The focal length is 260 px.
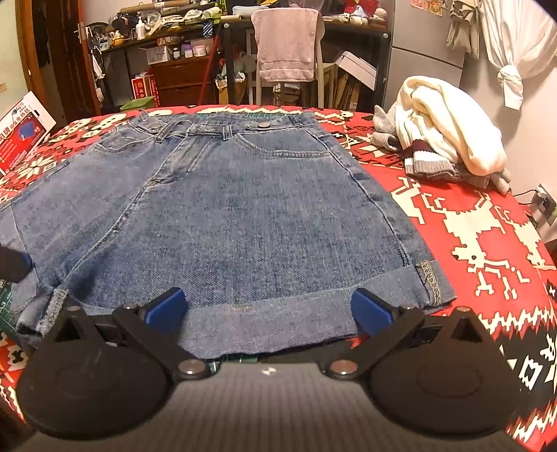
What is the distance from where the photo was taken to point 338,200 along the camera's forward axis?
0.225m

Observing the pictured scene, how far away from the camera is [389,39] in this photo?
107.2cm

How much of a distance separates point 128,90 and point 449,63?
8.735 ft

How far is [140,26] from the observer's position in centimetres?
129.8

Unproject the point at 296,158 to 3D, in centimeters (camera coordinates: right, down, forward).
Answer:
(3.2, -7.8, 28.2)

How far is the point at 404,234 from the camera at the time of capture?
194 millimetres

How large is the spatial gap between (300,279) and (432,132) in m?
0.246

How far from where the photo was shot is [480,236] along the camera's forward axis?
0.646ft

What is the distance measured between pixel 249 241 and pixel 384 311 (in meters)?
0.116

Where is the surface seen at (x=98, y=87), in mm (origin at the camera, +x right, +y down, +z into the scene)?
(-1393, -1160, 1545)

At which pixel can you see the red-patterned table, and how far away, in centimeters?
(487, 223), 21.1 centimeters

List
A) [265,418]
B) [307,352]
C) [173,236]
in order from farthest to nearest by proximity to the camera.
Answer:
[173,236] > [307,352] > [265,418]

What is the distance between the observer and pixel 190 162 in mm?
272

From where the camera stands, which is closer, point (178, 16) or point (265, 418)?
point (265, 418)

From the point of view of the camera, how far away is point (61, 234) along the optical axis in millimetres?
203

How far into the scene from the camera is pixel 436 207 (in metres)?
0.233

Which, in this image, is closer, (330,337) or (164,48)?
(330,337)

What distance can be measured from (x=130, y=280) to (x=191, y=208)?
8.4cm
